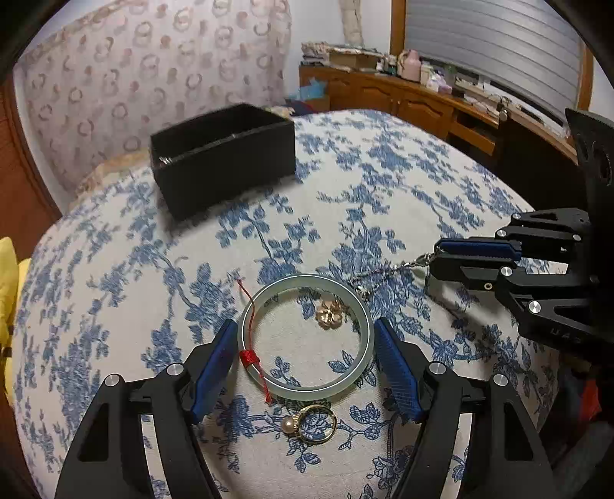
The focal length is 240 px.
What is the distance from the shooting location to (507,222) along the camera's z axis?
18.8cm

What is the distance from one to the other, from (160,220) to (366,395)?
0.217 meters

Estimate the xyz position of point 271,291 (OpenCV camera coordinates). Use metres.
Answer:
(-0.021, 0.018, 0.137)

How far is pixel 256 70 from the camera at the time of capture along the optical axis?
4.867ft

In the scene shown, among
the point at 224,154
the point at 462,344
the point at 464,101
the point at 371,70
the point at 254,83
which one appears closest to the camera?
the point at 462,344

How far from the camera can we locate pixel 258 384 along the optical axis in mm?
108

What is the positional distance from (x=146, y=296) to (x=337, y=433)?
0.492 feet

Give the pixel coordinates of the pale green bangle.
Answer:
(307, 338)

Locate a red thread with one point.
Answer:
(251, 357)

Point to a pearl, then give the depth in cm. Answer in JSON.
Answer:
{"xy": [313, 422], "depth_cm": 9.6}

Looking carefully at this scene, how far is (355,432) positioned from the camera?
9.2 centimetres

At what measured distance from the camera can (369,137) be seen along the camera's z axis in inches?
11.63

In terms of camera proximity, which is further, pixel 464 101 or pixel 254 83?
pixel 254 83

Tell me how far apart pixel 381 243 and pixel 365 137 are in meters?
0.204

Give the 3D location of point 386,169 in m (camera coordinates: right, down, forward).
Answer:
(0.088, -0.101, 0.236)

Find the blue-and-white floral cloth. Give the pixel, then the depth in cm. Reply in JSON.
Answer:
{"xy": [403, 184], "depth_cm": 21.7}

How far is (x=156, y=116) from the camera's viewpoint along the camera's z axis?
4.368 ft

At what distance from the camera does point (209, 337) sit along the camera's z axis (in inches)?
4.86

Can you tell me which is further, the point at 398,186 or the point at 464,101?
the point at 464,101

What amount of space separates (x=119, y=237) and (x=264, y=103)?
210.9 cm

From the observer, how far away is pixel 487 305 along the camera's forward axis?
132 millimetres
